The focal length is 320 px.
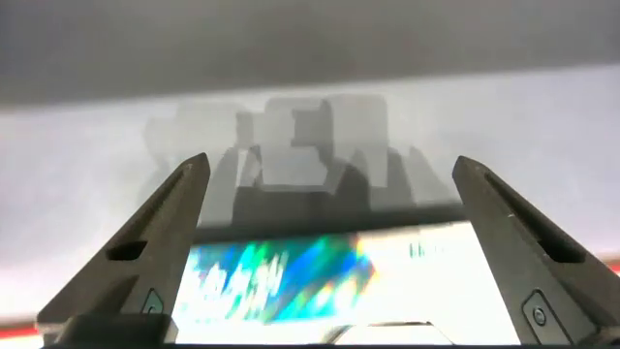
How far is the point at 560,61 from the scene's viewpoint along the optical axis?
24.3 centimetres

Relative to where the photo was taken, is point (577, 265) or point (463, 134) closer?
point (577, 265)

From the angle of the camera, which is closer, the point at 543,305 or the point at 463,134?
the point at 543,305

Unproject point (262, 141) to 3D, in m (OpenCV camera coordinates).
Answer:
(-0.033, -0.028, 0.221)

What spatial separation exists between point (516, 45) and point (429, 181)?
0.445 feet

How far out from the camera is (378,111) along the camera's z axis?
228 mm

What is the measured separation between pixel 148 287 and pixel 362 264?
102 millimetres

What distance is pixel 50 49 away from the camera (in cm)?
23.5

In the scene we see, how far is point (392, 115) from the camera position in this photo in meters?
0.228

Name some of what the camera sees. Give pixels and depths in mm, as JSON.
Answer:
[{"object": "box", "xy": [320, 276], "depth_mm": 156}]

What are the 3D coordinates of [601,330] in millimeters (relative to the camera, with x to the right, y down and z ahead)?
(59, 30, 64)

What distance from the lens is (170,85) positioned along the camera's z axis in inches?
9.04

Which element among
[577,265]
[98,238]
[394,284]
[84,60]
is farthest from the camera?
[84,60]

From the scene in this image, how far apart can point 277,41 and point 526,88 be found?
190 millimetres

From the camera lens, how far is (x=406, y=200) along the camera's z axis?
0.701 feet

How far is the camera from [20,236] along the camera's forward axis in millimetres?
201

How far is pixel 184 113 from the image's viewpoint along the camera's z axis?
22.5 centimetres

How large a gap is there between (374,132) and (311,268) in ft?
0.367
